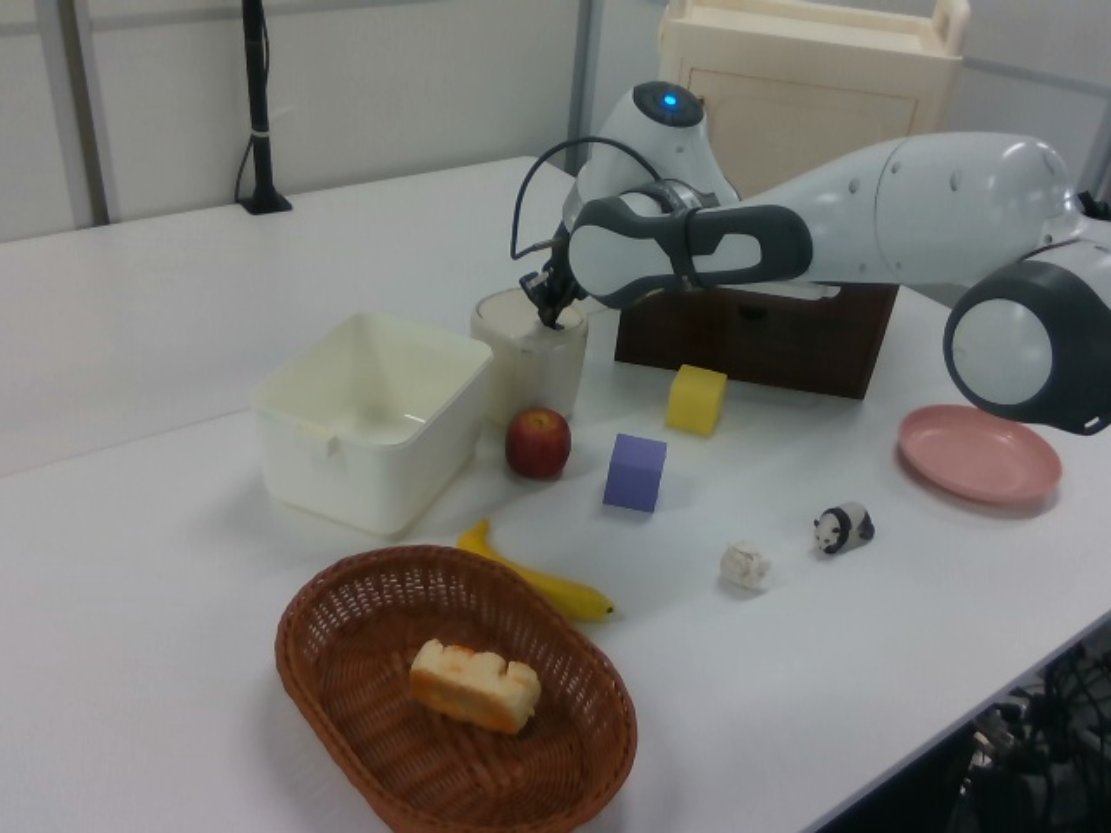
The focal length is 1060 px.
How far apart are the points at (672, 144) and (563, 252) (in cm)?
20.4
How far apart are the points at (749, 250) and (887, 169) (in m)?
0.12
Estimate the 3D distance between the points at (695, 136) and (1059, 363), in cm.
43.5
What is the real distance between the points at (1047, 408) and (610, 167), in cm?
49.0
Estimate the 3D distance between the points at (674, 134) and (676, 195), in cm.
5.4
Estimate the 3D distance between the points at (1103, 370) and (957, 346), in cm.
8.6
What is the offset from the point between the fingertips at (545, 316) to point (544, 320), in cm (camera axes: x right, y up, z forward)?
-0.2, -0.5, -1.4
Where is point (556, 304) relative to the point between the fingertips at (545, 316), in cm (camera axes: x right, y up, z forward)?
1.2, 0.9, -5.0
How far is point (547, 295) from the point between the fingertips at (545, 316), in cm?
5.5
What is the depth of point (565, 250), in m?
1.12
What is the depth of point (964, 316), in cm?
67.7
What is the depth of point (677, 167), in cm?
97.2
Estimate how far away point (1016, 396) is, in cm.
65.7
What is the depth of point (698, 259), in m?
0.86
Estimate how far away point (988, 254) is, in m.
0.72
